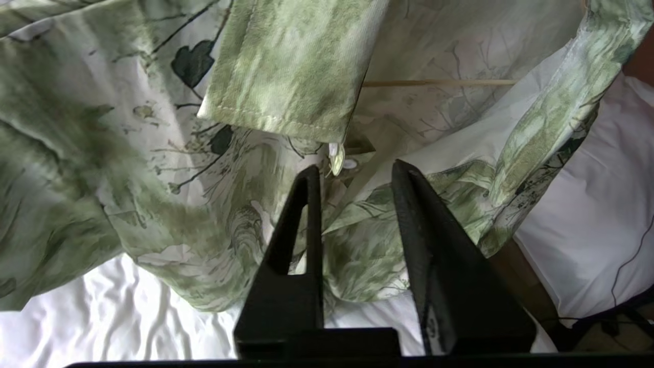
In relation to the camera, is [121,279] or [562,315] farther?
[562,315]

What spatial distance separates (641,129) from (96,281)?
181.1cm

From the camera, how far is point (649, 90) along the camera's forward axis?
1.538 metres

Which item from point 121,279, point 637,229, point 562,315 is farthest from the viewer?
point 562,315

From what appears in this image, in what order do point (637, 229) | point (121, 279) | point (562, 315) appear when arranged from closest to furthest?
1. point (121, 279)
2. point (637, 229)
3. point (562, 315)

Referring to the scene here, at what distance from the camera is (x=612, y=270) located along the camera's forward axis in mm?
1044

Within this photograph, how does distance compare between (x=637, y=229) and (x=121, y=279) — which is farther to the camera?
(x=637, y=229)

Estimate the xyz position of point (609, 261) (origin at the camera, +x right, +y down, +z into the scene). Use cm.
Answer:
(90.8, 23.3, 104.1)

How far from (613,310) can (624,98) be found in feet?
3.024

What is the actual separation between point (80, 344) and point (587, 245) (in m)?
1.372

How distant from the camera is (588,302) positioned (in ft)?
3.652

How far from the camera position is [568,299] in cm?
115.1

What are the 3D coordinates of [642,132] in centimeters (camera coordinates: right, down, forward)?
(121.3, -21.5, 124.7)

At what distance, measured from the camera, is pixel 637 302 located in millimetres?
1054

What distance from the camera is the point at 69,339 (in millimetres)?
518

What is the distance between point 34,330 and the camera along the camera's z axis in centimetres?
51.5

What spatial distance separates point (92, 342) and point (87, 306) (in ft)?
0.205

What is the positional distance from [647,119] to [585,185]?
0.541 meters

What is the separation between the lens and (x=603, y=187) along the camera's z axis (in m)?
1.087

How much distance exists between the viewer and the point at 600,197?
1076 mm

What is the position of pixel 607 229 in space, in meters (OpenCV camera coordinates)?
(0.909, 0.133, 1.049)

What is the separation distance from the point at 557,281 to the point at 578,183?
1.175 ft
